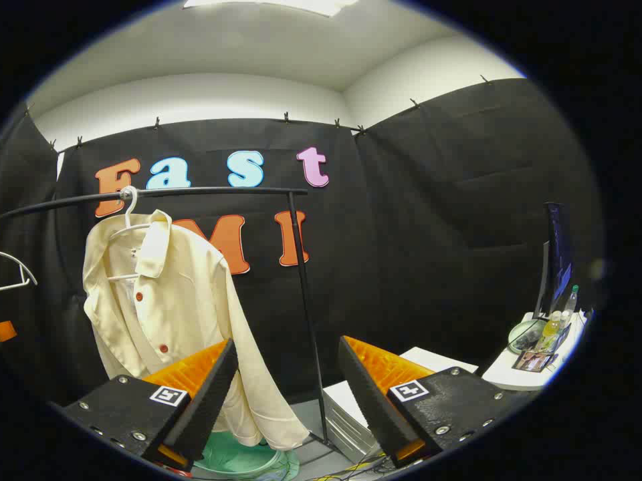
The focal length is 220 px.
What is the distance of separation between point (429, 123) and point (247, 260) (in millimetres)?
1405

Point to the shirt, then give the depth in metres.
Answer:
[166,313], 0.269 metres

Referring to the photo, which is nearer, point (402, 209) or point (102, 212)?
point (102, 212)

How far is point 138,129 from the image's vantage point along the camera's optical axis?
0.763 m

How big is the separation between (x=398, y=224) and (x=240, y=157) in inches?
41.50

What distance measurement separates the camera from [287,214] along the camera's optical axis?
1138mm

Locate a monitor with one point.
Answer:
(555,260)

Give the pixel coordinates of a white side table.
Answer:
(513,378)

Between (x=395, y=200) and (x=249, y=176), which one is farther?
(x=395, y=200)

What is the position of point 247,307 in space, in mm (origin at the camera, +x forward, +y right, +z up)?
(988, -361, -389)

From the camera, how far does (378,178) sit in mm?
1401

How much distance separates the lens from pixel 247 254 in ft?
3.329

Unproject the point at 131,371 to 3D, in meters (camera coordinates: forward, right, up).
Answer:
(0.231, -0.390, -0.328)

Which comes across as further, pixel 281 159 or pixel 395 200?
pixel 395 200

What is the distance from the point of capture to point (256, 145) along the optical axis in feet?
3.612

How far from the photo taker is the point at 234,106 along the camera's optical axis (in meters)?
1.153

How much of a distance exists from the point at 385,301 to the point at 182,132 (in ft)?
5.958

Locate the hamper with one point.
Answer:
(245, 457)

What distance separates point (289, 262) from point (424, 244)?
2.606 feet

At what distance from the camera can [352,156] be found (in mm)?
1421

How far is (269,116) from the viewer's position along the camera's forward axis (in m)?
1.183
